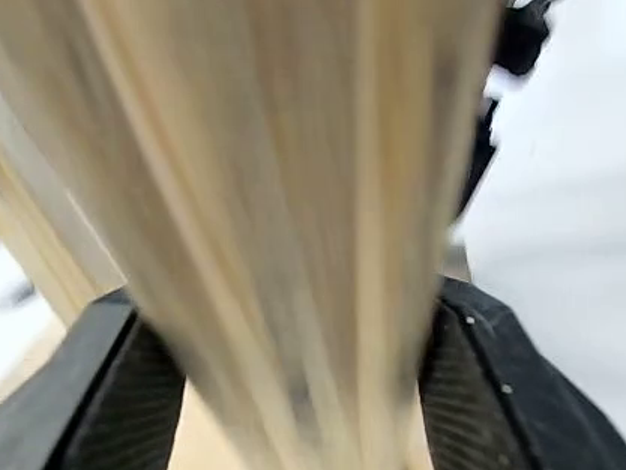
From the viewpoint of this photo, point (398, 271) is 0.06 meters away.
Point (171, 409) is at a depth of 0.08 meters.
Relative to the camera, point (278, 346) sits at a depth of 0.07 meters.
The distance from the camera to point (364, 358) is 0.07 meters.
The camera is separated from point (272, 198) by 0.05 meters.
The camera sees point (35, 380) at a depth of 0.06 meters.
